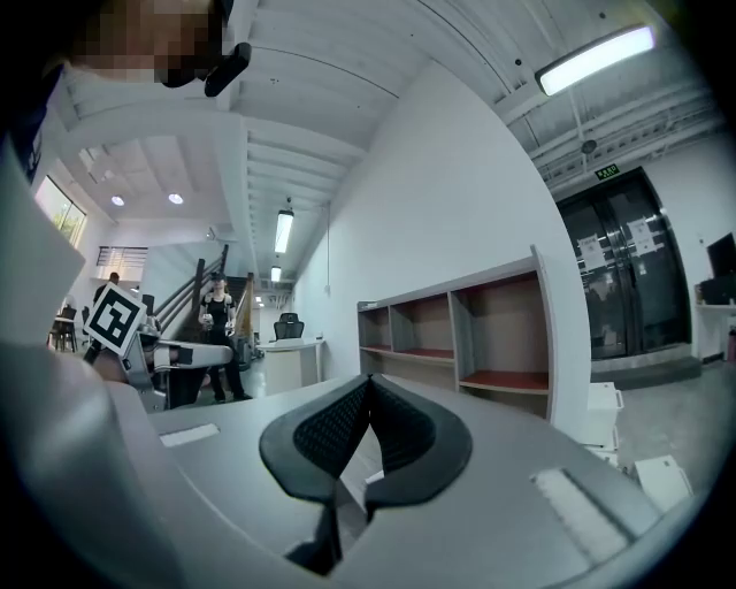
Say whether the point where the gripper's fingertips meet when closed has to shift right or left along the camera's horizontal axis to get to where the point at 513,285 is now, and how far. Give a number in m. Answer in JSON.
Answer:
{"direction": "right", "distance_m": 0.429}

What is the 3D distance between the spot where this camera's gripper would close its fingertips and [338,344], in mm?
1568

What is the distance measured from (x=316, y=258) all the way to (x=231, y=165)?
1.61m

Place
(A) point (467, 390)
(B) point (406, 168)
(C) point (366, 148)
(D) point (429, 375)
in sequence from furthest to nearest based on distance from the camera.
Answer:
(C) point (366, 148) > (B) point (406, 168) > (D) point (429, 375) > (A) point (467, 390)

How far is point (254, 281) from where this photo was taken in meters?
3.95

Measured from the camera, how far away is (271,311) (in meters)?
4.20

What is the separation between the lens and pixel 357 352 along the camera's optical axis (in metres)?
1.26

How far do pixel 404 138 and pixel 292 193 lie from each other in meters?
1.72

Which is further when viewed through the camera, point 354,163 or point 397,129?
point 354,163

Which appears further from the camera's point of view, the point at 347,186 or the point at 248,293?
the point at 248,293

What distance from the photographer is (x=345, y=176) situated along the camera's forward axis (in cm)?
177.9

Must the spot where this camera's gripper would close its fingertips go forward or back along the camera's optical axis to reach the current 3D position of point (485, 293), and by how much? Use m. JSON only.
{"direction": "forward", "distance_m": 0.399}

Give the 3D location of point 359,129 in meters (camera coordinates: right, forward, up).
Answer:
(-0.108, 1.237, 1.459)

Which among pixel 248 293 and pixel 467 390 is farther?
pixel 248 293

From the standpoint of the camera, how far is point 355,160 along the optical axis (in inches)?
61.34

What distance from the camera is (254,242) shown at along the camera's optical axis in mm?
2999

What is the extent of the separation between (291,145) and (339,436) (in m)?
2.18

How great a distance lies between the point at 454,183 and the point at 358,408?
0.81 m

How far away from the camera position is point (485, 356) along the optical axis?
1.578 feet

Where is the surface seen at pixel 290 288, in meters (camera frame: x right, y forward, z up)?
(-2.056, 4.165, 0.044)

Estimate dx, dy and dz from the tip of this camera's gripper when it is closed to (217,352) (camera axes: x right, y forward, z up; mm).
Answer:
(-196, 71, -30)

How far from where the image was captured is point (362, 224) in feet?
4.27

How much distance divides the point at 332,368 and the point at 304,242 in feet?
8.25

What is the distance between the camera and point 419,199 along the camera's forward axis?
79.2 centimetres

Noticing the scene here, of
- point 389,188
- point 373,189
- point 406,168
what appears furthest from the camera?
point 373,189

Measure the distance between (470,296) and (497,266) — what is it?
13.2cm

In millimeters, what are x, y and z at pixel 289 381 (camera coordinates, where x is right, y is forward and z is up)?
(-684, 1268, -764)
